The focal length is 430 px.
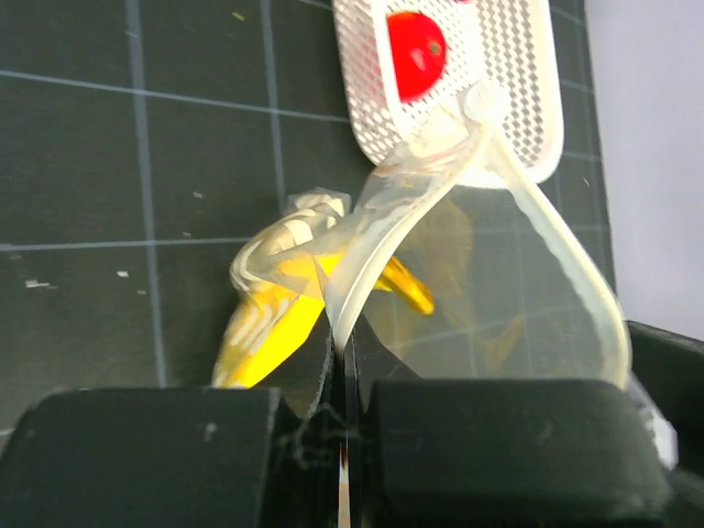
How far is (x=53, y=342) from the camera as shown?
0.27 meters

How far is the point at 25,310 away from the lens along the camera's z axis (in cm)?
25.9

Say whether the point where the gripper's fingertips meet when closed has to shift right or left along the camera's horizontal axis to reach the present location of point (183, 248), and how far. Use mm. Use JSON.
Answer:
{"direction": "left", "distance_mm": 120}

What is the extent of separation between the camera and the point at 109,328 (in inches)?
11.15

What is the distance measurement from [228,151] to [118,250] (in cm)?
11.1

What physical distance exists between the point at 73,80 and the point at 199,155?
0.295 ft

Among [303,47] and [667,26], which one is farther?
[667,26]

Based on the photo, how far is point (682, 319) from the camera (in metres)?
0.66

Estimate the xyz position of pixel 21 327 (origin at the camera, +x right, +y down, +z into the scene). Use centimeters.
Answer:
(-20.0, 3.7, 25.7)

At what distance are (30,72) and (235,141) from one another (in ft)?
0.44

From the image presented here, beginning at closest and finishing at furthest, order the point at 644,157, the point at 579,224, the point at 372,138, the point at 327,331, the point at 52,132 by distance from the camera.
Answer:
the point at 327,331 → the point at 52,132 → the point at 372,138 → the point at 579,224 → the point at 644,157

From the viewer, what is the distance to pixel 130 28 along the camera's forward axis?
304 millimetres

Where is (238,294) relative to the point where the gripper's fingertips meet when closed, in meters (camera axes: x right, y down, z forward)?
(-0.085, 0.003, 0.184)

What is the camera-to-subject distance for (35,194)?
0.27m

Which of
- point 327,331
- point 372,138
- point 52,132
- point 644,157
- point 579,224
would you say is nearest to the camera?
point 327,331

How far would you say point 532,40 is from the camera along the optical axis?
462 mm

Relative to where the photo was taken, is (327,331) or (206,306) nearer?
(327,331)

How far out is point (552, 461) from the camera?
3.1cm

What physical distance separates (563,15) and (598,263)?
0.38m

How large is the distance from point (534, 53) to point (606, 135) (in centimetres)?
31.0

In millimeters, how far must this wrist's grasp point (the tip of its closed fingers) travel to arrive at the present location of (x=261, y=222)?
218

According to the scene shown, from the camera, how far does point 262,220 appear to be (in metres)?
0.35

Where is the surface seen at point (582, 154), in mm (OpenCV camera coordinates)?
(344, -168, 643)

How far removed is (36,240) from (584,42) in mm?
773

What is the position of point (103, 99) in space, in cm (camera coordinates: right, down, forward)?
(-17.0, -11.4, 29.1)

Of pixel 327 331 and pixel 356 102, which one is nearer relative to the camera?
pixel 327 331

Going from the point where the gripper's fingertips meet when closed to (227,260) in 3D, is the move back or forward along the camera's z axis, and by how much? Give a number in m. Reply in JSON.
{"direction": "forward", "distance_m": 0.182}
